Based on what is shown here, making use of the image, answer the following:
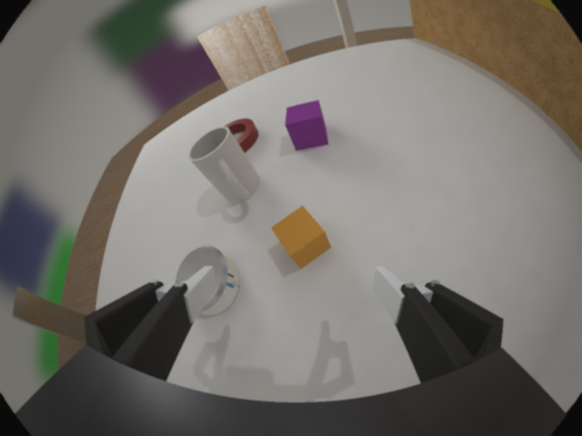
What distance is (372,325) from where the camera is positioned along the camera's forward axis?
0.176 m

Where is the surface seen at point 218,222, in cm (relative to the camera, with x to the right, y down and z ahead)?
(-11.0, 0.8, 30.9)

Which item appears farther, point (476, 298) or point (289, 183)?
point (289, 183)

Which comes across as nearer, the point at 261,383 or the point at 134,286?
the point at 261,383

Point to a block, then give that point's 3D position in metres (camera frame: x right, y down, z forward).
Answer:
[306,125], at (0.024, -0.136, 0.291)

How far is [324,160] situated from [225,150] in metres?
0.144

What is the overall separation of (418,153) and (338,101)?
211 millimetres

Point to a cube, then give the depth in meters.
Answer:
(301,236), 0.204 meters

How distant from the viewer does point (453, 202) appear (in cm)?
20.5

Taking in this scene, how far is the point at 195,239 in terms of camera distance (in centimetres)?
30.8

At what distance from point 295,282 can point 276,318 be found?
4.4cm

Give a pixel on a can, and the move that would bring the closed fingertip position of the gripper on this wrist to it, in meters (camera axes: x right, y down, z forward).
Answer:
[222, 272], offset (-0.078, 0.025, 0.106)

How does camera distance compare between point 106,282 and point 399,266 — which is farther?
point 106,282

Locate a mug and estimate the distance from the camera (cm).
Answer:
[232,159], 25.8 cm

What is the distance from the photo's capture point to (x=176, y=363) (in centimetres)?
20.9

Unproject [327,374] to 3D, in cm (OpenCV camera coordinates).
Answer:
(3.6, 15.2, 16.3)

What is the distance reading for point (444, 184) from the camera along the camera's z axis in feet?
0.723

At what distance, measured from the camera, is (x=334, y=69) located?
1.573ft

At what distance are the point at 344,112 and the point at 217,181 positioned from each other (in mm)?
263

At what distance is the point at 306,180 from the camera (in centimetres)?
29.5

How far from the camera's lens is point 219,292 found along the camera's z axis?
210 millimetres
